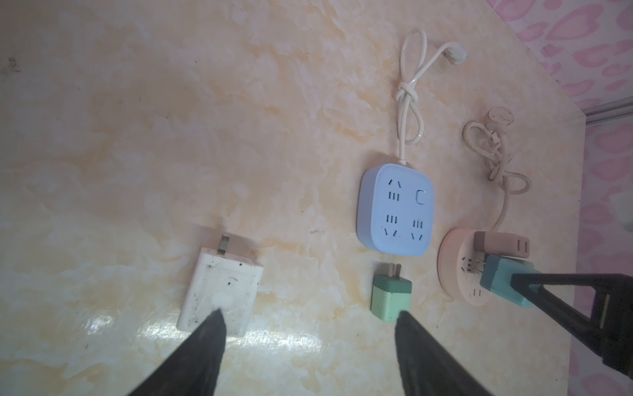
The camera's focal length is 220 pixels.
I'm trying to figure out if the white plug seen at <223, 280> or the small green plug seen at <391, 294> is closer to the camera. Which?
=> The white plug is nearer the lens.
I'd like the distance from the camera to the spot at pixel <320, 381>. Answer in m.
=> Approximately 0.242 metres.
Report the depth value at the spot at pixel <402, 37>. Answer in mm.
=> Approximately 316 millimetres.
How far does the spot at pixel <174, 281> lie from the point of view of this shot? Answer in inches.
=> The depth is 7.6 inches.
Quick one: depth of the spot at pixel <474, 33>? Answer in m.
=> I'd say 0.389 metres.
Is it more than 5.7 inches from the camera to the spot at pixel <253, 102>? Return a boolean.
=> true
